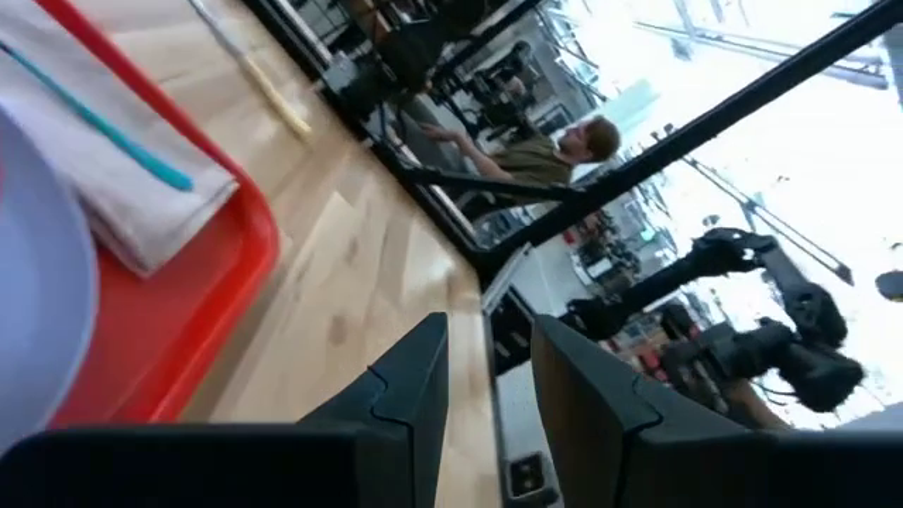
- With the camera turning rightward, would whatever is at the centre of the current view leave the shot earlier or later than the beige napkin seen at (146,216)?
- later
- Is there more horizontal room between the beige napkin seen at (146,216) and the right edge of the photo than between it and the left edge?
- yes
